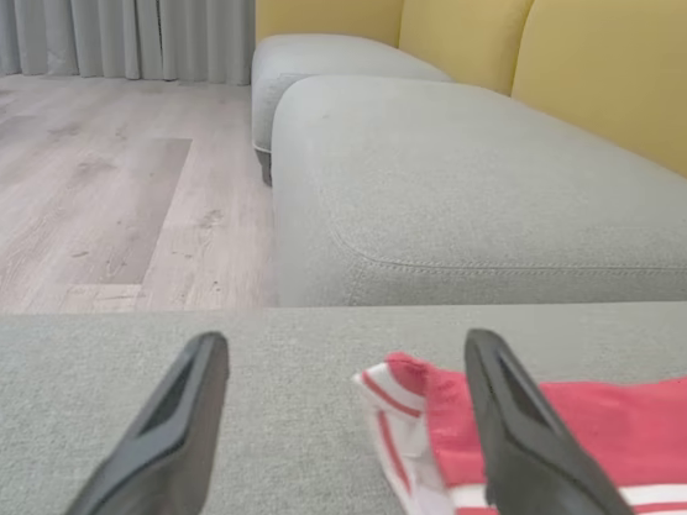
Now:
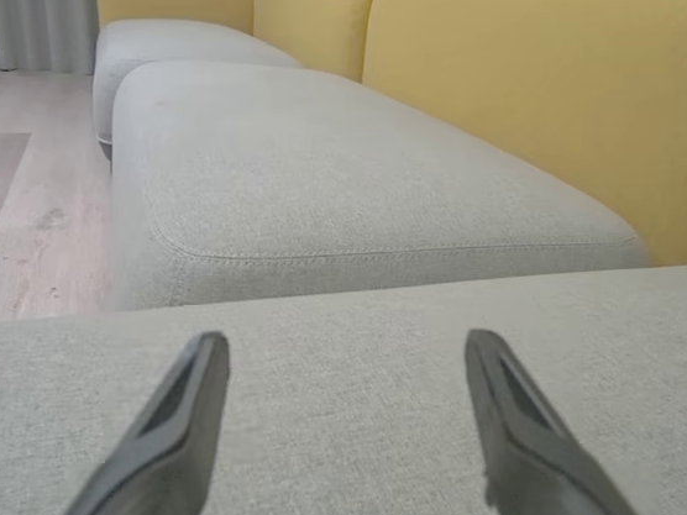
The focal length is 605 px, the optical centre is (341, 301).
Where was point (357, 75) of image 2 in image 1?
[507, 90]
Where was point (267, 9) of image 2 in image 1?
[415, 23]
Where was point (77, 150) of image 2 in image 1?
[232, 156]
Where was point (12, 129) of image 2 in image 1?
[176, 134]
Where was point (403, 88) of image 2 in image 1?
[557, 103]
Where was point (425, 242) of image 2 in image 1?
[594, 261]
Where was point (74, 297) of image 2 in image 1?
[233, 291]
